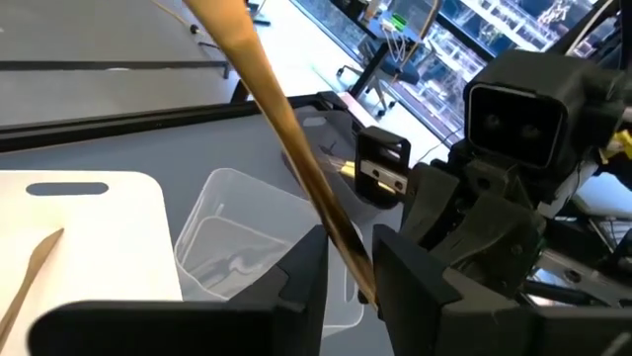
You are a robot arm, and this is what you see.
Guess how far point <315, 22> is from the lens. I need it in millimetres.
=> 3622 millimetres.
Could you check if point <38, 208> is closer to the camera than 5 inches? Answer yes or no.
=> No.
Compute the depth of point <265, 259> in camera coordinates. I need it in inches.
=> 16.0 inches.
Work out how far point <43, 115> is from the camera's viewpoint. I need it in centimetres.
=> 135.1 centimetres.
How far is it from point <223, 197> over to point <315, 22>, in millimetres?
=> 3713 millimetres.
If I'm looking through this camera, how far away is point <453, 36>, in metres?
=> 3.043 metres.
